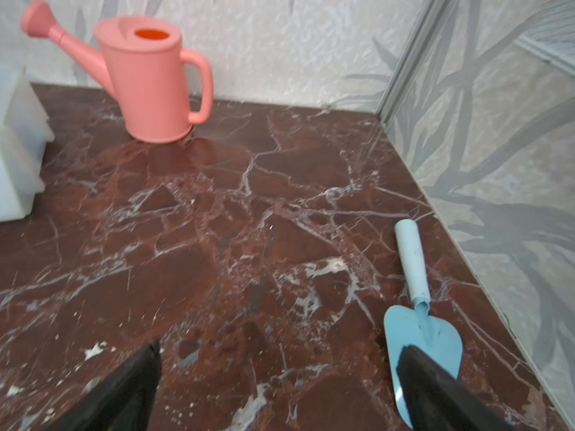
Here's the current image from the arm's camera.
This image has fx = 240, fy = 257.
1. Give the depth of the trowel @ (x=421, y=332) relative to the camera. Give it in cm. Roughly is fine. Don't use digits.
twenty-two centimetres
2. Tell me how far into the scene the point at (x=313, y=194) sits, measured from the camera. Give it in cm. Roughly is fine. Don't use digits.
thirty-four centimetres
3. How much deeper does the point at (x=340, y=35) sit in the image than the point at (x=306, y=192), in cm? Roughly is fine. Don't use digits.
eleven centimetres
